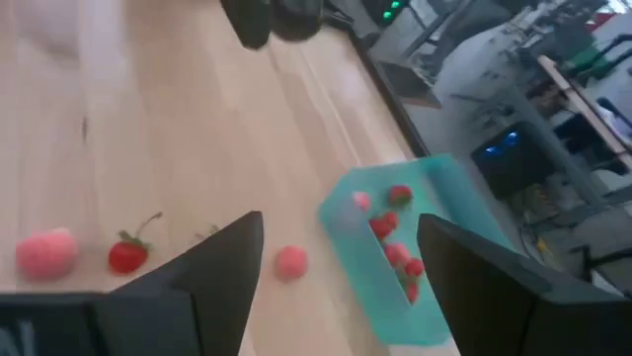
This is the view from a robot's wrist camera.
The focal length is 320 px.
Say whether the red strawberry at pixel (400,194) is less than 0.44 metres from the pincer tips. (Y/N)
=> Y.
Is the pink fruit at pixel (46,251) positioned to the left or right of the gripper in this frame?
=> Left.
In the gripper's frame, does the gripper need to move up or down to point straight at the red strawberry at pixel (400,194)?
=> Down.
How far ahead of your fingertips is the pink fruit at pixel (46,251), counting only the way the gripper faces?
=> Approx. 7.9 centimetres.
